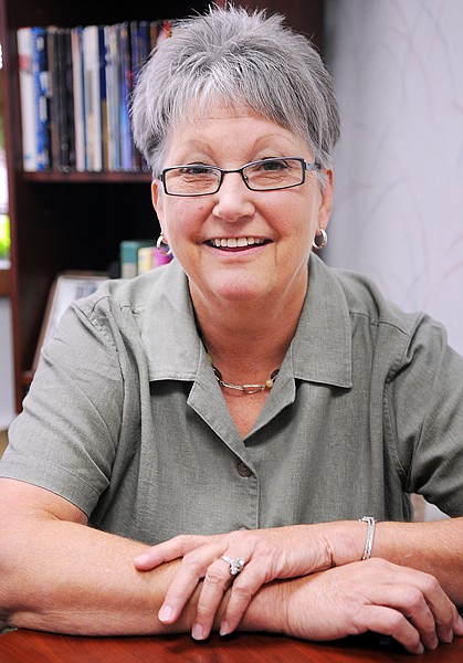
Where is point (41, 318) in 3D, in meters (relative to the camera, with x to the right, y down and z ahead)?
(-0.62, -0.04, 2.60)

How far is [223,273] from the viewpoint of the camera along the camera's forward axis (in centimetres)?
135

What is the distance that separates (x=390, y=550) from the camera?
1.20m

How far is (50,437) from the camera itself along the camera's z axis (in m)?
1.29

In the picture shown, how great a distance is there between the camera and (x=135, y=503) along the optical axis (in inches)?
55.4

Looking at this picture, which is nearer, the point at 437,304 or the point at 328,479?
the point at 328,479

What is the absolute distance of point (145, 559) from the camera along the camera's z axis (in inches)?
44.1

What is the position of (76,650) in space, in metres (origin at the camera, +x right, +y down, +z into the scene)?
(-0.20, 0.42, 1.05)

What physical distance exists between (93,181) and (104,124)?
0.20 metres

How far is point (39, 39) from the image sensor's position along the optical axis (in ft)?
7.73

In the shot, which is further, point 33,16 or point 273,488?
point 33,16

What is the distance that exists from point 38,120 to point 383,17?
1.05m

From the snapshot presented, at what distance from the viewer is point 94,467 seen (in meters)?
1.32

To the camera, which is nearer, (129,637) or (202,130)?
(129,637)

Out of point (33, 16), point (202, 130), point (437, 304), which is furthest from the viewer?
point (33, 16)

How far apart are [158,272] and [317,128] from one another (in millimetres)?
462

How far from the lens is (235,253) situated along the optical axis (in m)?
1.36

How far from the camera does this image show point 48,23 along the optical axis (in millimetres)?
2479

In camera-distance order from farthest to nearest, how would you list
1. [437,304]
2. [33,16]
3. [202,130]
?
[33,16] > [437,304] > [202,130]

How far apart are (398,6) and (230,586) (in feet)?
5.24

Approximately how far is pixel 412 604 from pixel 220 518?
1.34 ft

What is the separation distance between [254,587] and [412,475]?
0.48m

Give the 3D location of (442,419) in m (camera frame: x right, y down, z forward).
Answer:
(0.37, 0.15, 1.39)
